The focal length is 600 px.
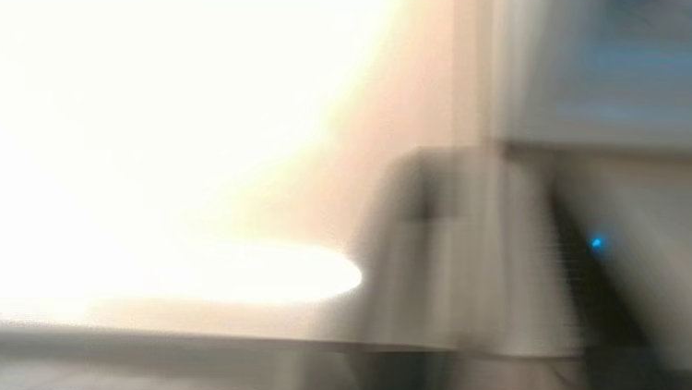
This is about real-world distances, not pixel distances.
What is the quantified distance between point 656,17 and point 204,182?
0.341m

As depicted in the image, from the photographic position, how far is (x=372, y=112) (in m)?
0.458

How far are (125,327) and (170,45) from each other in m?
0.230

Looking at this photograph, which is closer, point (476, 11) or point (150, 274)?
point (150, 274)

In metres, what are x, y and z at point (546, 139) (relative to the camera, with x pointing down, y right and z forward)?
(-0.038, 0.136, 0.393)

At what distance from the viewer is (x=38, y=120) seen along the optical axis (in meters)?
0.486

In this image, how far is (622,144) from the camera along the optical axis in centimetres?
39.1

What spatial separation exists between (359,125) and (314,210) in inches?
2.99

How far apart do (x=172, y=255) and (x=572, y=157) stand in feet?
0.935

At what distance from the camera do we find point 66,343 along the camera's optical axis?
1.321ft

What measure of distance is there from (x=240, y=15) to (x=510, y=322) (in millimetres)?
333

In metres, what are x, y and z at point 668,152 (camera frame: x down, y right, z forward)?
(-0.030, 0.225, 0.393)

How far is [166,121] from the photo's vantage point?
0.474 m

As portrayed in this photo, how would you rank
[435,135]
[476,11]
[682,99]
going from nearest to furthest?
[682,99], [435,135], [476,11]

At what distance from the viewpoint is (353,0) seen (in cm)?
51.5

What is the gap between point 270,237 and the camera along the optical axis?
1.377 feet

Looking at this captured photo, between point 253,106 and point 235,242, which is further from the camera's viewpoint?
point 253,106

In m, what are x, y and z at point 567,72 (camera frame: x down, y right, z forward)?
(-0.084, 0.151, 0.393)

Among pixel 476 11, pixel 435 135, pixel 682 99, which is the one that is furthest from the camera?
pixel 476 11

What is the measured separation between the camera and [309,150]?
44.9 centimetres

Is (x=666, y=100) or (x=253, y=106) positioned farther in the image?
(x=253, y=106)

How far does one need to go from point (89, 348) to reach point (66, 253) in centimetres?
7.0

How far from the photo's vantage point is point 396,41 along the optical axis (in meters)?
0.489
